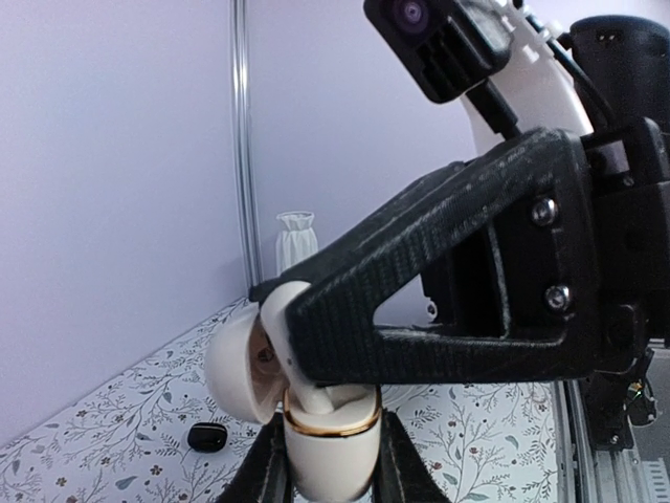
### The surface at (431, 250) is how far from the surface at (307, 121), in inches? Digits only.
28.2

### I'd like the distance from the camera to the surface at (161, 143). Give it in inches. Digits only.
23.9

### distance camera the surface at (307, 121)
Give it in inches. Digits only.
28.7

